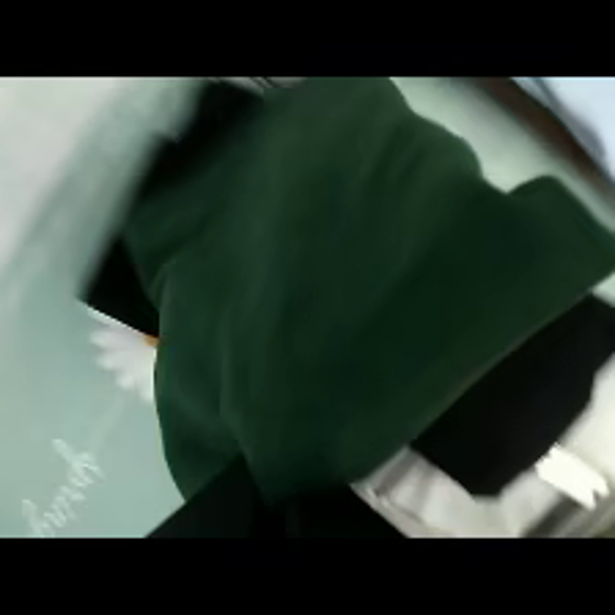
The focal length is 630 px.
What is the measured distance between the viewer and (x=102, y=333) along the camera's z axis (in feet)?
1.631

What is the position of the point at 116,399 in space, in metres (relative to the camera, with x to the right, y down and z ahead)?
(-0.121, 0.047, 0.508)

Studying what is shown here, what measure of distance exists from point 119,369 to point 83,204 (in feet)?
0.427

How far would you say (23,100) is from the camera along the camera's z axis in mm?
463

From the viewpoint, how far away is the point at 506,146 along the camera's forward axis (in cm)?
42.6

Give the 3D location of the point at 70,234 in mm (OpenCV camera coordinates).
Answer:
(-151, -82, 481)

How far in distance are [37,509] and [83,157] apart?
29.5 cm

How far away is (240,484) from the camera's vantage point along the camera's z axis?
6.23 inches

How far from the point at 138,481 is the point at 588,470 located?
0.348 m

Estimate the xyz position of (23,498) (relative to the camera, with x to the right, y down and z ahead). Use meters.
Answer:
(-0.208, 0.134, 0.538)

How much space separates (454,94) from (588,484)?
11.70 inches

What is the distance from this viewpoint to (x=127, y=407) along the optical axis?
0.508 metres

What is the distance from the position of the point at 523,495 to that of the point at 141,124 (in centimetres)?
39.1

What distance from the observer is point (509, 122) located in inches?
16.63

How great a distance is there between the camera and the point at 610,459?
1.529 feet

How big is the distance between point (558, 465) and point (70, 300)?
0.390m

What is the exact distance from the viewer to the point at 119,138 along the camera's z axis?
1.507ft

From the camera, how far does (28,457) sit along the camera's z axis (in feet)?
1.732
